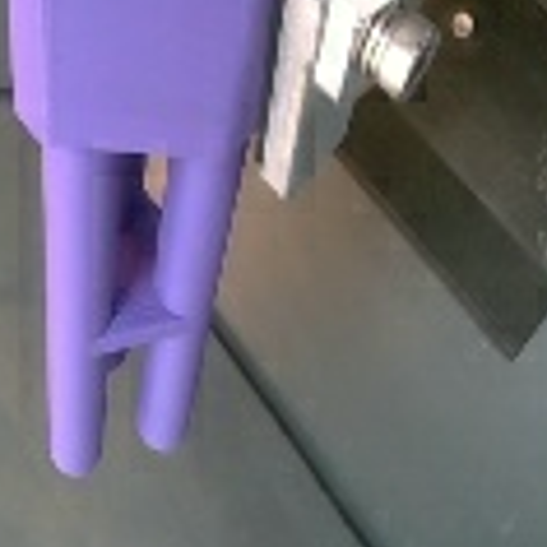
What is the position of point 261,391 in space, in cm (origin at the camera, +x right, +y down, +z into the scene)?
(-0.9, 5.3, 45.1)

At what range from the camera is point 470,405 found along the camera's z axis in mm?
401

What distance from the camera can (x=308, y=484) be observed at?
0.428 meters

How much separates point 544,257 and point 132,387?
22.9cm

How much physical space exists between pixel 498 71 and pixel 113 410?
0.252m

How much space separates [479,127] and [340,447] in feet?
0.507

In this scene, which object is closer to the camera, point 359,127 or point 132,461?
point 359,127

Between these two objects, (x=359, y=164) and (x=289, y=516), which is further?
(x=289, y=516)

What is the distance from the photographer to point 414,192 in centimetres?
37.6

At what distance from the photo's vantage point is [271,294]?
0.442 meters

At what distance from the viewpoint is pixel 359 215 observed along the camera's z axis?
0.415 metres

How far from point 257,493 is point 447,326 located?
0.125 m

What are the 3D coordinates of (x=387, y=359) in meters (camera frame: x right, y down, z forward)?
(0.060, 0.034, 0.417)

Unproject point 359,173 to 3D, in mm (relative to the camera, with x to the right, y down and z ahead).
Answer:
(42, -38, 375)

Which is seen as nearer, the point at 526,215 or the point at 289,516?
the point at 526,215

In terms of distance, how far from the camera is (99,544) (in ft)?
1.318

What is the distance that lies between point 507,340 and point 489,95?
0.091 m

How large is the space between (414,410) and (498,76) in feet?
0.455

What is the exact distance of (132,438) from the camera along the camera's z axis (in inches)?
16.65

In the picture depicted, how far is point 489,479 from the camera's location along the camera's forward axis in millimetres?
401

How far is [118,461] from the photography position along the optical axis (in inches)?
16.44
